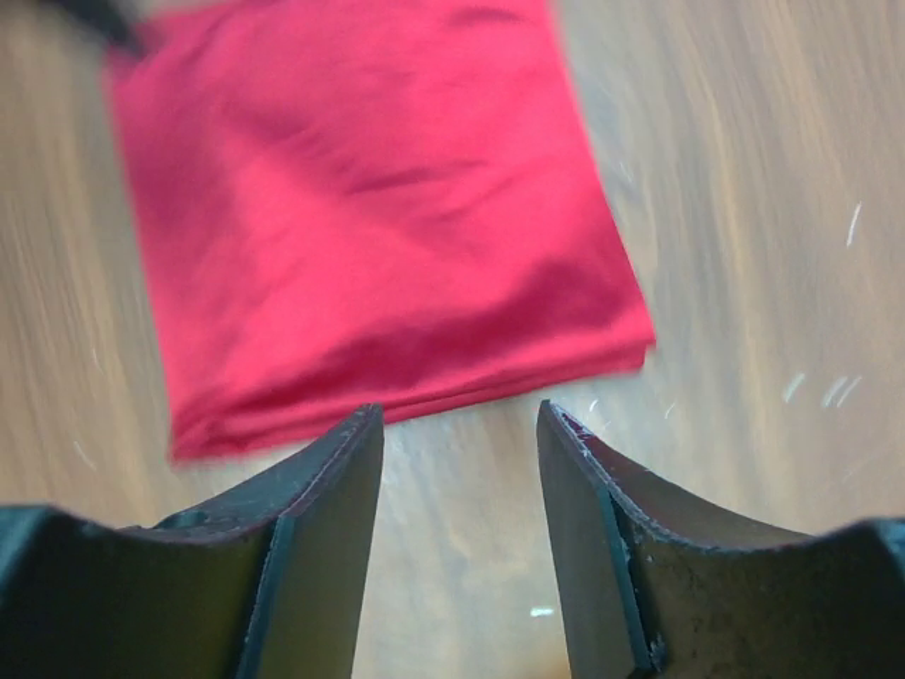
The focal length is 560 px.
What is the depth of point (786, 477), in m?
0.272
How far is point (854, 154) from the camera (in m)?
0.276
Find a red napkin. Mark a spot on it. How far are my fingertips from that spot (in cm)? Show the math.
Where the fingertips would meet: at (458, 415), depth ≈ 14.9 cm
Red napkin: at (375, 222), depth ≈ 28.6 cm
Forward = object depth − fingertip depth = 28.6 − 14.9 = 13.7 cm
Right of the fingertips ≈ -4.4 cm
Down from the fingertips ≈ -8.2 cm
Distance = √(forward² + right² + down²) = √(13.7² + (-4.4)² + (-8.2)²) = 16.6 cm
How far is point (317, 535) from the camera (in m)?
0.084
